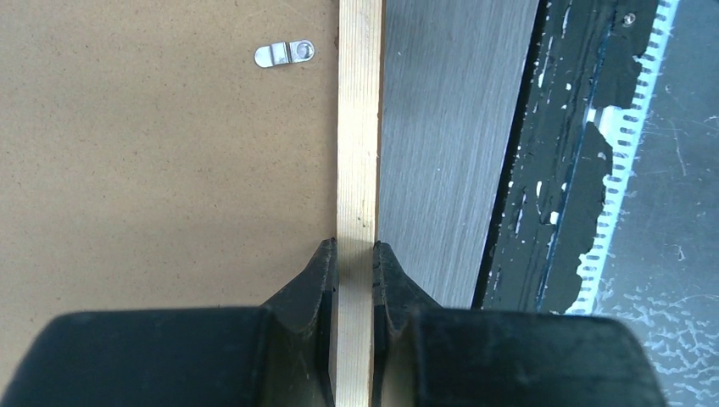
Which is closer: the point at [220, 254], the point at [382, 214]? the point at [220, 254]
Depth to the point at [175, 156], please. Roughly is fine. 15 cm
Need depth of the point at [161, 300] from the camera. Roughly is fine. 18 cm
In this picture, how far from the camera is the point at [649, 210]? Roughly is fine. 36 cm
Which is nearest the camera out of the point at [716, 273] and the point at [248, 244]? the point at [248, 244]
